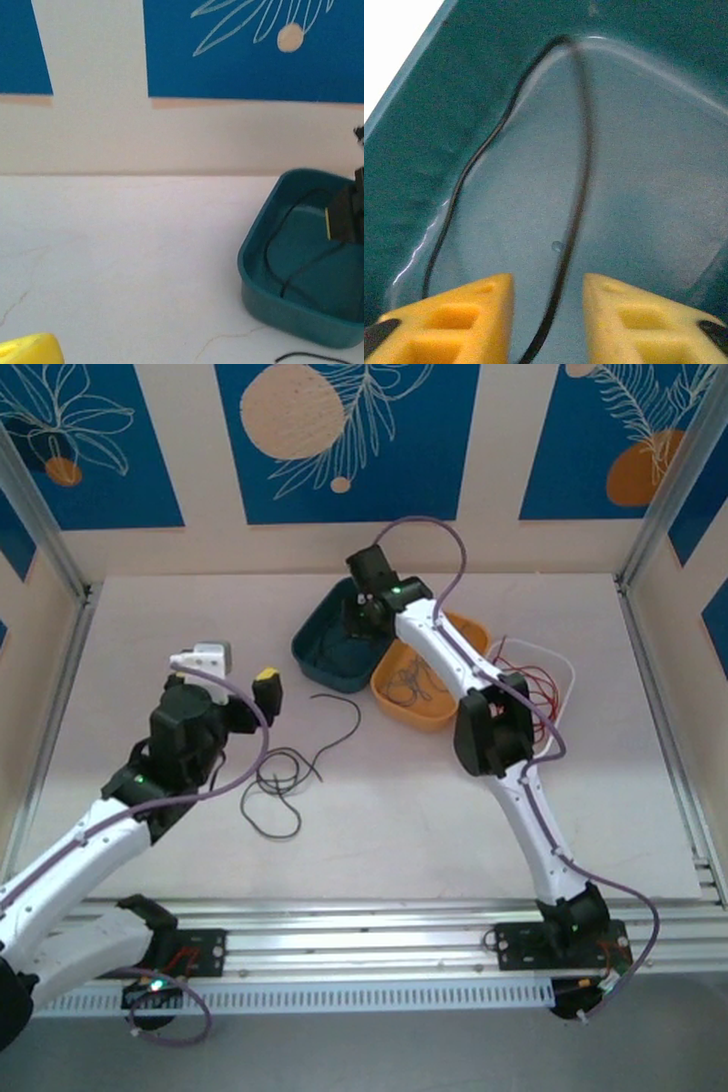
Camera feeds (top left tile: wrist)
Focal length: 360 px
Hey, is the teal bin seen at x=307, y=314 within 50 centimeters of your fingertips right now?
yes
